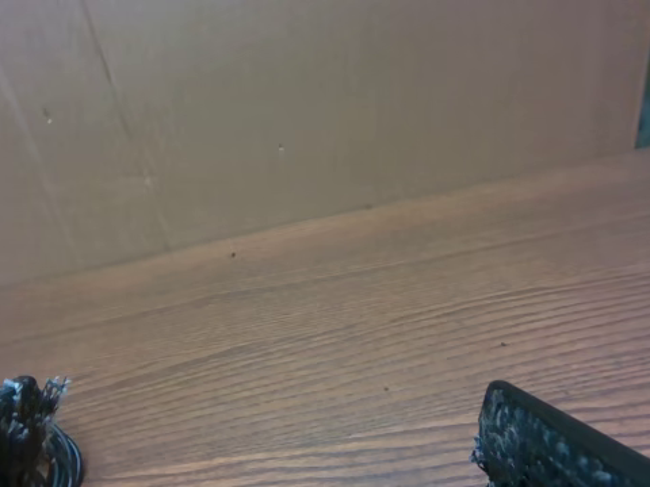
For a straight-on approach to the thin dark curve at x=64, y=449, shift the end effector 15.3 centimetres to the left and 20.3 centimetres down.
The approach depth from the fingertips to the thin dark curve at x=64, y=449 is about 15.6 centimetres.
